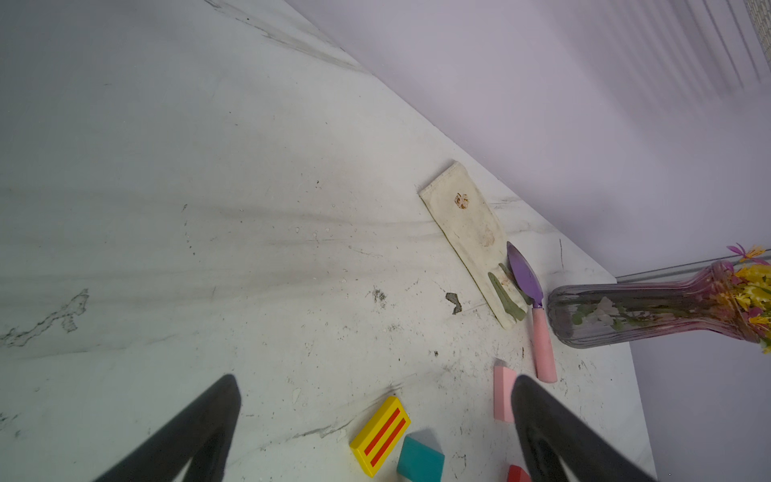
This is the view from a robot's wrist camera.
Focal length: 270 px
the striped block near (376, 440) width (real) - 33 mm.
depth reading for the green block near (421, 462) - 263 mm.
Euclidean distance the thick pink handle near (542, 342) to the pink block near (504, 375) - 99 mm.
